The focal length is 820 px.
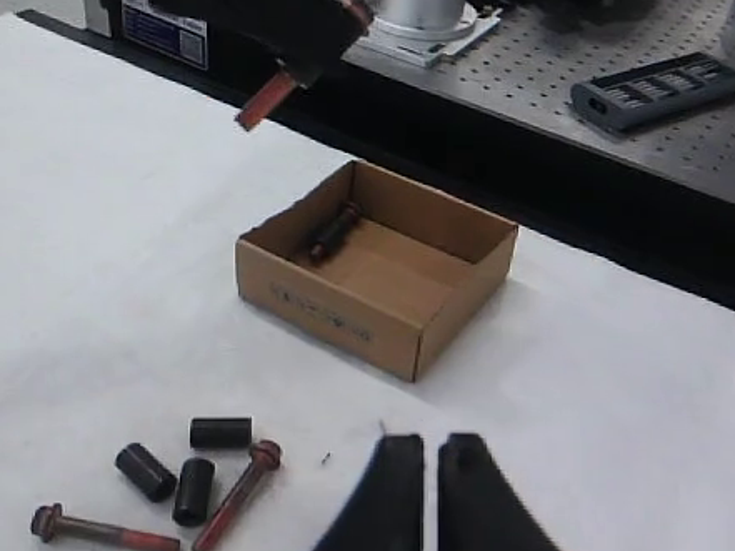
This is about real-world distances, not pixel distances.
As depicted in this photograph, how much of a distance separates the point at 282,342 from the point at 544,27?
0.531 metres

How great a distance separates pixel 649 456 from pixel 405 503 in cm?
45.6

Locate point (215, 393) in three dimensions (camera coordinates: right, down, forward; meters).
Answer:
(-0.095, 0.074, 0.520)

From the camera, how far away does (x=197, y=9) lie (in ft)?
1.387

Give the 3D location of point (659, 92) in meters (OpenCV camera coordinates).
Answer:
(0.275, -0.173, 0.748)

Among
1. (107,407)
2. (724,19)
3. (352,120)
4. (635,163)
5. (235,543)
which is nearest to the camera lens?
(235,543)

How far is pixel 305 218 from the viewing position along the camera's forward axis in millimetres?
624

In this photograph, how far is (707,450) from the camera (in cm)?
51.3

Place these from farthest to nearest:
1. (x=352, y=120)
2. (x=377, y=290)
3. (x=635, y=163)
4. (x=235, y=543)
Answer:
(x=352, y=120) > (x=635, y=163) > (x=377, y=290) > (x=235, y=543)

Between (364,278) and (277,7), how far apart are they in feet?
0.778

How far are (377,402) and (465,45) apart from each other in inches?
17.60

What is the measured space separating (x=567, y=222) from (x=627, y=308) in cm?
14.0

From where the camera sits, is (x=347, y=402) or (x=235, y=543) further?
(x=347, y=402)

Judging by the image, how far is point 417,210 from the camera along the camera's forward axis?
647mm

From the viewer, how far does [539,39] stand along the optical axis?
869 millimetres

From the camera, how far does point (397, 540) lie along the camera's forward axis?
8.7 cm

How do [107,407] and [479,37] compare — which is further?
[479,37]

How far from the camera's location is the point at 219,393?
1.708 feet

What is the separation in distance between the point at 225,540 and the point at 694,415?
314 mm

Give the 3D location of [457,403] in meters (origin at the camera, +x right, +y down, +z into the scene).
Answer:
(0.059, 0.084, 0.529)

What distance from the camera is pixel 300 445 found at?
1.622 feet

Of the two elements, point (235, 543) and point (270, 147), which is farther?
point (270, 147)

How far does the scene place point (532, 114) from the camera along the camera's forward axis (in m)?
0.736
